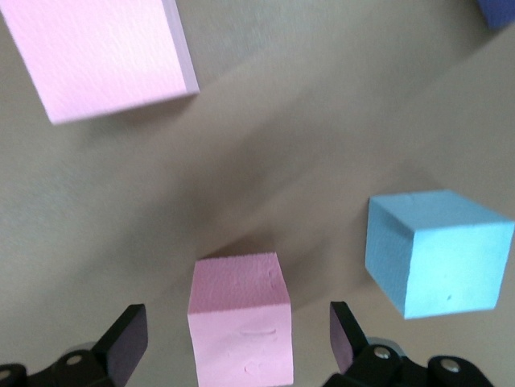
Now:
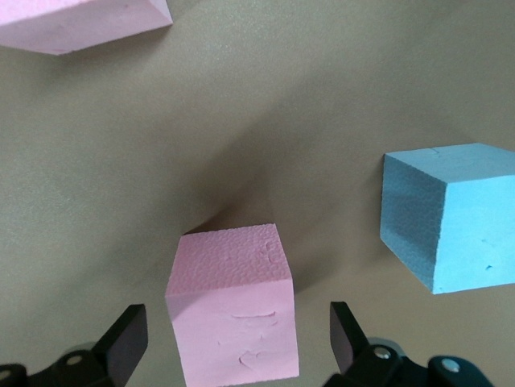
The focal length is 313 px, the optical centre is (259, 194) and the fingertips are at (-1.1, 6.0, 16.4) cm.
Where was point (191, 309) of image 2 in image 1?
[208, 326]
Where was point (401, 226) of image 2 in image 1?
[381, 259]
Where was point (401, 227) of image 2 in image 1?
[381, 261]
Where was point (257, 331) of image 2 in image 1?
[260, 345]
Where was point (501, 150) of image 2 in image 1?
[465, 198]
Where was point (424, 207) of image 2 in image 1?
[398, 247]
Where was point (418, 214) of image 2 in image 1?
[394, 252]
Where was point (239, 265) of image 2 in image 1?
[246, 290]
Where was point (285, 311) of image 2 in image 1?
[283, 329]
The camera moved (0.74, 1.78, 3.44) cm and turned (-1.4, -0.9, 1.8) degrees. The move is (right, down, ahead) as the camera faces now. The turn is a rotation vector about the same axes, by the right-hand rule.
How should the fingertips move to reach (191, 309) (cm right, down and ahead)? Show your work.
In image 1: (208, 326)
Lens distortion: small
With the camera's turn undone = (208, 326) rotated by (1.4, 0.9, -1.8) degrees = (218, 318)
Parallax in x = 218 − 191 = 27 px
Pixels from centre = 218 − 259 = -41 px
Depth = (focal length × move right − pixels from centre × move ahead) ÷ parallax = (313 × 0.74 − (-41) × 3.44) ÷ 27 = (231.62 − (-141.04)) ÷ 27 = 372.66 ÷ 27 = 13.8 cm
Right of the camera = (x − centre x) × depth ÷ focal length = (191 − 259) × 13.8 ÷ 313 = -3.0 cm
Down from the camera = (y − centre y) × depth ÷ focal length = (309 − 194) × 13.8 ÷ 313 = 5.1 cm
Offset = (right, down, depth) − fingertips = (-3.0, 5.1, 13.8) − (-1.1, 6.0, 16.4) = (-1.9, -0.9, -2.6) cm
Between the fingers? maybe
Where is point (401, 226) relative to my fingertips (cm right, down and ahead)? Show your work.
In image 1: (381, 259)
Lens distortion: small
With the camera's turn undone = (381, 259) rotated by (1.4, 0.9, -1.8) degrees = (388, 248)
Parallax in y = 248 − 226 = 22 px
Pixels from centre = 248 − 194 = 54 px
Depth = (focal length × move down − pixels from centre × move ahead) ÷ parallax = (313 × 1.78 − 54 × 3.44) ÷ 22 = (557.14 − 185.76) ÷ 22 = 371.38 ÷ 22 = 16.9 cm
Right of the camera = (x − centre x) × depth ÷ focal length = (401 − 259) × 16.9 ÷ 313 = 7.7 cm
Down from the camera = (y − centre y) × depth ÷ focal length = (226 − 194) × 16.9 ÷ 313 = 1.7 cm
Offset = (right, down, depth) − fingertips = (7.7, 1.7, 16.9) − (-1.1, 6.0, 16.4) = (8.8, -4.3, 0.5) cm
Between the fingers? no
